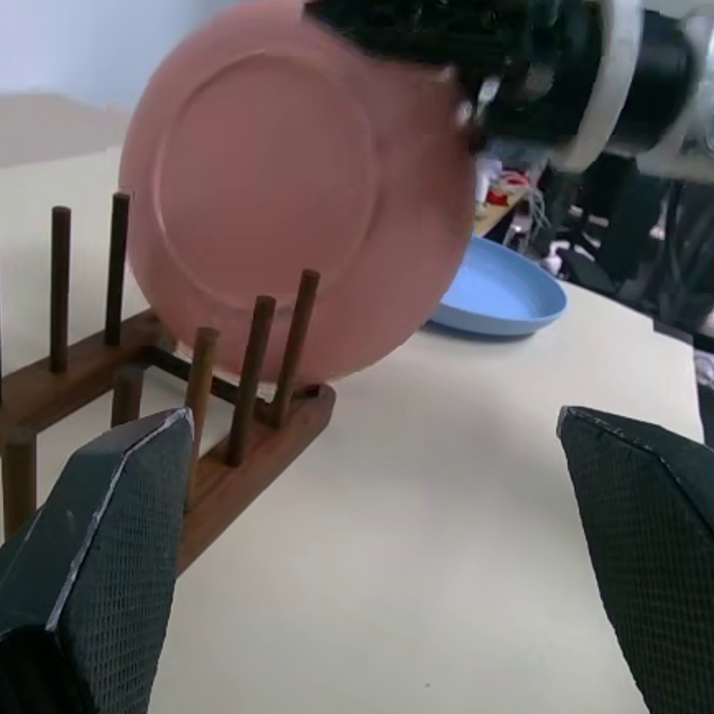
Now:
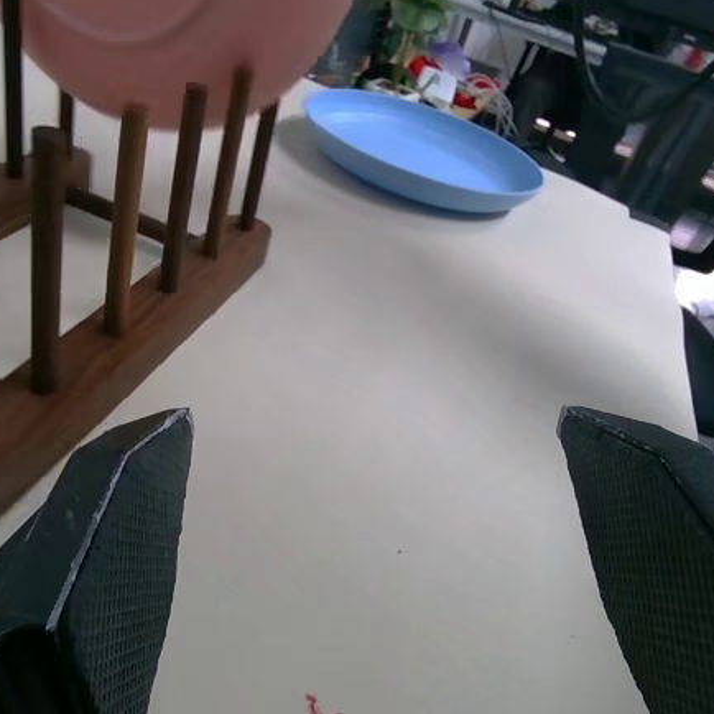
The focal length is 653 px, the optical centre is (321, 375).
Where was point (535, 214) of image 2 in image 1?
[562, 328]
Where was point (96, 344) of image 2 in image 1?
hidden
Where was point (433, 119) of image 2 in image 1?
hidden
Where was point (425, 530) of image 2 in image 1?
[449, 664]
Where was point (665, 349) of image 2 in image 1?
hidden
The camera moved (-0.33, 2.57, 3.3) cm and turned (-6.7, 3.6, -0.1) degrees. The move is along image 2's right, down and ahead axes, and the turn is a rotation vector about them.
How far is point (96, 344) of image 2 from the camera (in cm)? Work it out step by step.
In image 1: hidden, so can't triangulate
Depth by eye ~ 21.5 cm
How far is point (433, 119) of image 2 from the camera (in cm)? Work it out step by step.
In image 1: hidden, so can't triangulate
Depth by eye ~ 59.2 cm
